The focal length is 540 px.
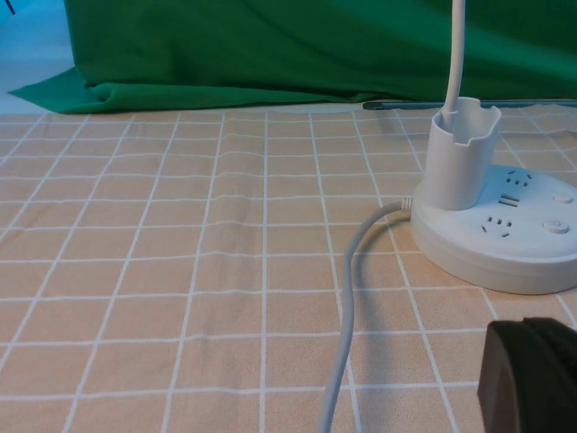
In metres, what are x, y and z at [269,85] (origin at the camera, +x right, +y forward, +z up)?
(-0.021, 0.603, 0.144)

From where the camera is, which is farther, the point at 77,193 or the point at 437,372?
the point at 77,193

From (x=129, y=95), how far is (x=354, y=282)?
0.350 meters

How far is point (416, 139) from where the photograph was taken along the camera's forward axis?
529 mm

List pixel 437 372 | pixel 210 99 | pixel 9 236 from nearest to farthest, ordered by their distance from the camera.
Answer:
pixel 437 372 < pixel 9 236 < pixel 210 99

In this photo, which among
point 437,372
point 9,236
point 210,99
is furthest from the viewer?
point 210,99

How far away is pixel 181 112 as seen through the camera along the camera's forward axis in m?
0.590

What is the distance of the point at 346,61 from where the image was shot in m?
0.584

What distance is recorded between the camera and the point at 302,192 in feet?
1.498

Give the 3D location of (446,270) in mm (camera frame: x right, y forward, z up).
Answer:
(107, 364, -37)

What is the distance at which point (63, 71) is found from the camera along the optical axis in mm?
685

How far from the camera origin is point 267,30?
0.567 metres

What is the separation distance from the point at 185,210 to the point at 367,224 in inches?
5.73

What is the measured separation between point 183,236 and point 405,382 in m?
0.199

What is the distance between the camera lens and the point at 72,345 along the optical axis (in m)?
0.326

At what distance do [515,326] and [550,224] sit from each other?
0.902 ft

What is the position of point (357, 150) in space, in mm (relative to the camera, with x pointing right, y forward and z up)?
(66, 513, 63)

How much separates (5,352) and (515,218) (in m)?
0.330

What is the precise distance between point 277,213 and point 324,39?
0.764ft

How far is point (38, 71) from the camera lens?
69.0cm

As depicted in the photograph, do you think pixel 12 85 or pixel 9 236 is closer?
pixel 9 236

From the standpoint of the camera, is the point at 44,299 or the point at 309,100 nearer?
the point at 44,299

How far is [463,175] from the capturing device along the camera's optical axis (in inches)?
14.24
